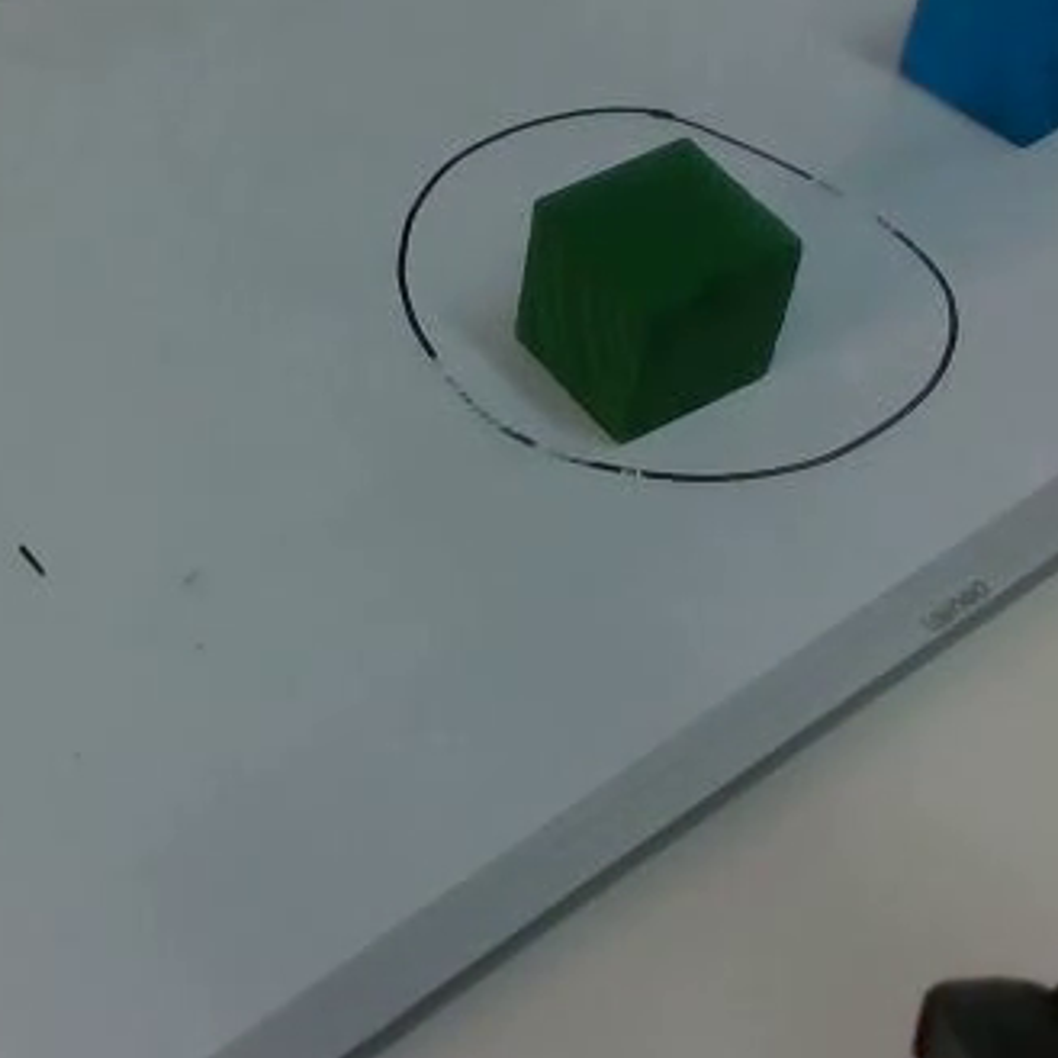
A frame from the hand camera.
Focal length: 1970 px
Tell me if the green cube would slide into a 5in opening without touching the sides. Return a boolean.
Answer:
True
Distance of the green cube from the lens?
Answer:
Estimated at 19.2in.
